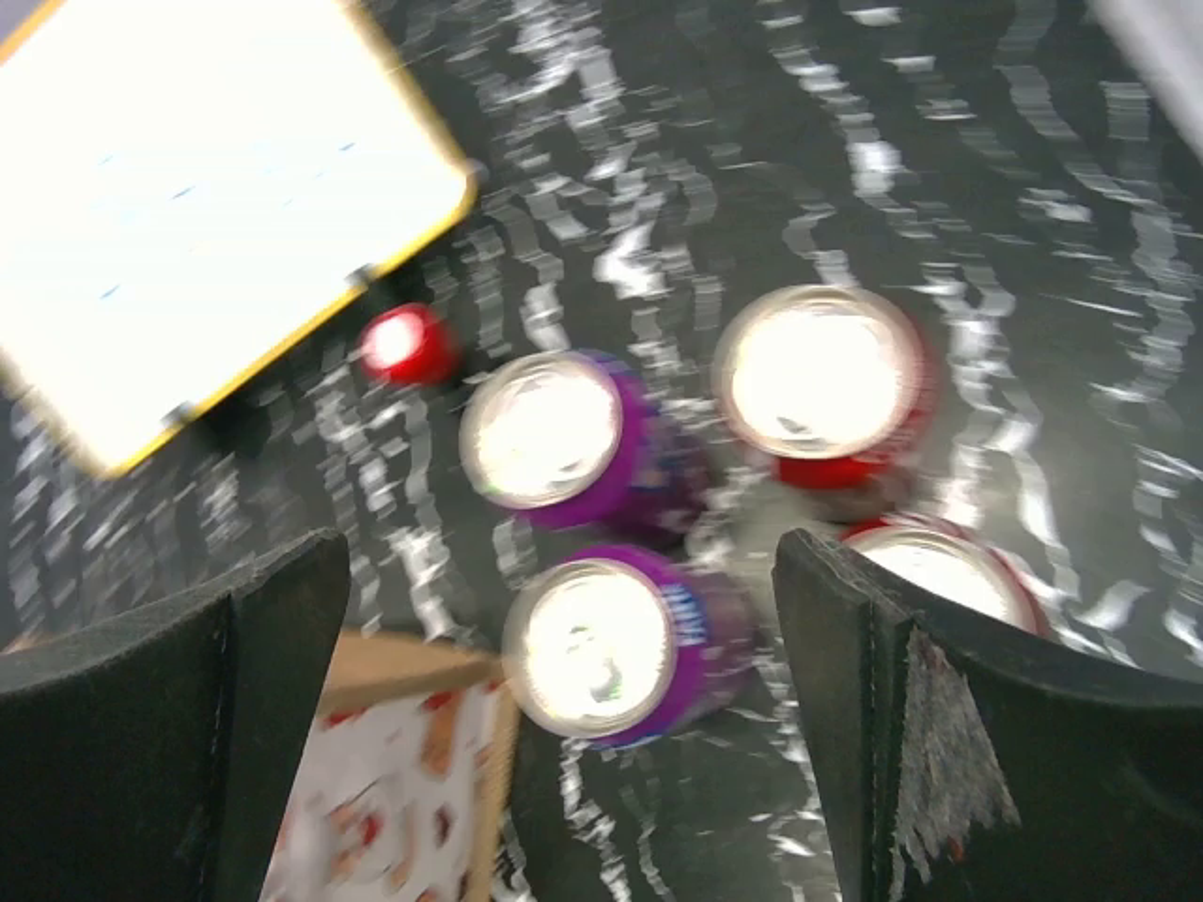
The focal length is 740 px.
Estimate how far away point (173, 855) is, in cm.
8.5
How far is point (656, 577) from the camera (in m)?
0.230
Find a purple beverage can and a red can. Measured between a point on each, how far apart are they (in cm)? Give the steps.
Purple beverage can: at (624, 647), depth ≈ 22.4 cm
Red can: at (824, 371), depth ≈ 21.6 cm
Difference across the image ≈ 10.1 cm
Depth difference = 22.4 − 21.6 = 0.8 cm
Total distance = √(difference across the image² + depth difference²) = √(10.1² + 0.8²) = 10.1 cm
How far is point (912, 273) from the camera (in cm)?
32.4
